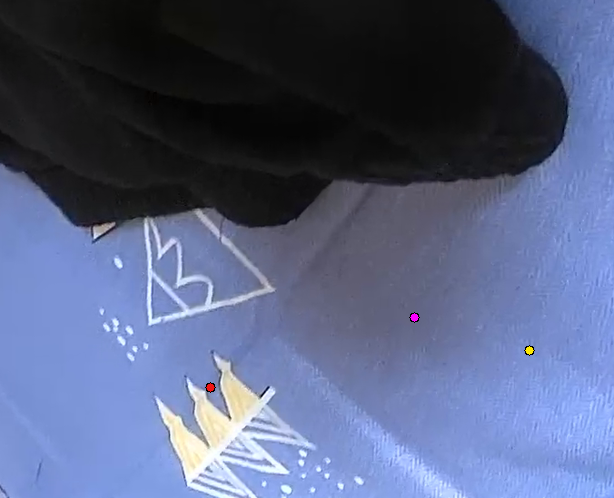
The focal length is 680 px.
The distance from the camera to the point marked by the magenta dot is 229 mm.
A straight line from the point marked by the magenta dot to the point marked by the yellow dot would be 41 mm long.
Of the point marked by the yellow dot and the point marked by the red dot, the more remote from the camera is the point marked by the red dot.
